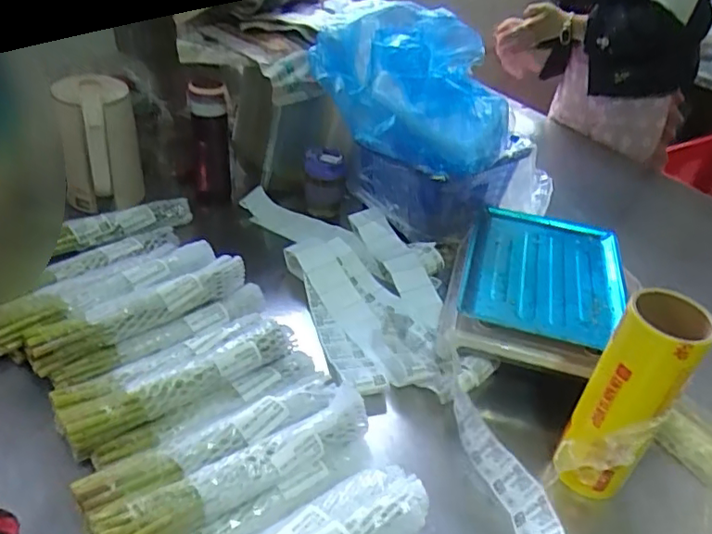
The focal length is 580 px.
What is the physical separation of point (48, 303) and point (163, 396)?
0.688ft

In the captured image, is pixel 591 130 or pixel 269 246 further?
pixel 591 130

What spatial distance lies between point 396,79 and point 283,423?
0.489 metres

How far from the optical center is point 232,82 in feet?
3.217

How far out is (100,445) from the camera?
0.628m

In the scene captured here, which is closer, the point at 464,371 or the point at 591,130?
the point at 464,371

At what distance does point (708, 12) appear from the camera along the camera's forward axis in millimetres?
1171

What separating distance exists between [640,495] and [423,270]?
18.32 inches

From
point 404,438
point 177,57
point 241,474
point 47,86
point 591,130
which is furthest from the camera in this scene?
point 591,130

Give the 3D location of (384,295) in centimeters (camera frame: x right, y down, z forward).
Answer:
(4.7, 4.7, 96.6)

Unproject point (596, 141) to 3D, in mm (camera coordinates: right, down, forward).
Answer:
(577, -301, 1383)

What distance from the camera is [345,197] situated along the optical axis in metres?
1.095

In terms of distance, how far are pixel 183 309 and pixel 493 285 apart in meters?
0.447

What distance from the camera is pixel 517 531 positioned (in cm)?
68.0

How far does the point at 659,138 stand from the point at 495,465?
0.969 meters

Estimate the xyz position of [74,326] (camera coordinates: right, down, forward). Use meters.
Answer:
(-0.346, 0.074, 0.709)

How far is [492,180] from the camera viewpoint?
3.438 ft

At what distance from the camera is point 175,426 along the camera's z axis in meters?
0.672

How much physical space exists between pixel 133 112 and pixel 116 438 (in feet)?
2.117

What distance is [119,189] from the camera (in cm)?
100.4

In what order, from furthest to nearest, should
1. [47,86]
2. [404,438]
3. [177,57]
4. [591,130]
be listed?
[591,130] → [177,57] → [47,86] → [404,438]

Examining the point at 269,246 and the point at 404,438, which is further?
the point at 269,246

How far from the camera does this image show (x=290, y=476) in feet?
2.069
